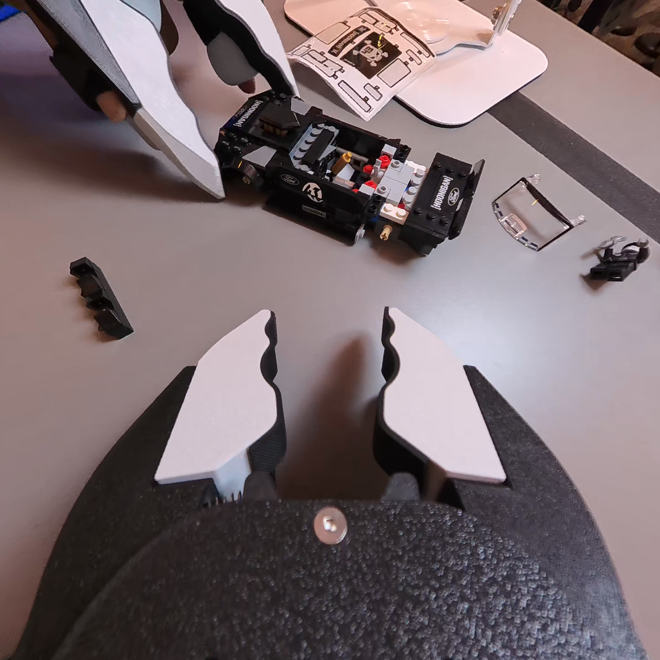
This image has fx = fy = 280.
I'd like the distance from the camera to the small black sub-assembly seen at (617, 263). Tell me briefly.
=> The depth of the small black sub-assembly seen at (617, 263) is 17.4 cm.
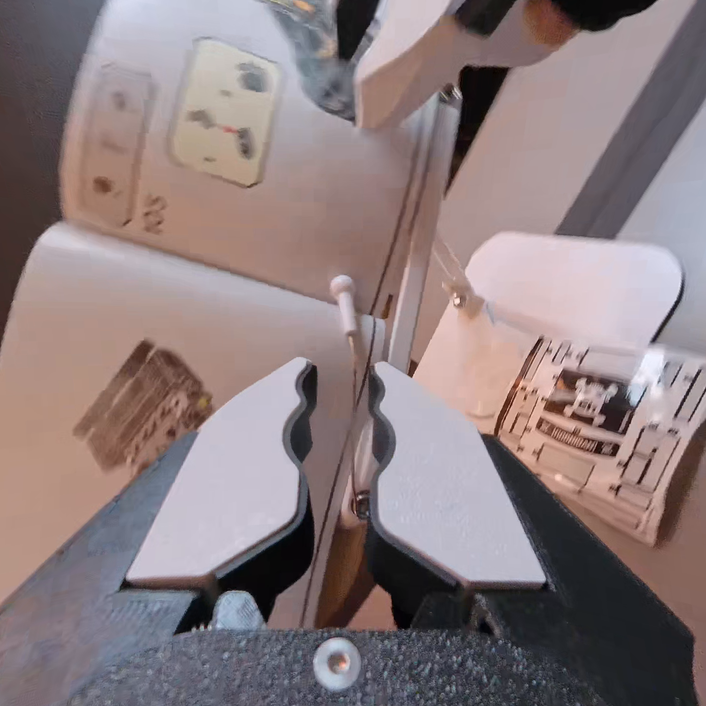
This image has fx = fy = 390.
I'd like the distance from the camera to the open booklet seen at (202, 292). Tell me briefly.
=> The depth of the open booklet seen at (202, 292) is 15.2 cm.
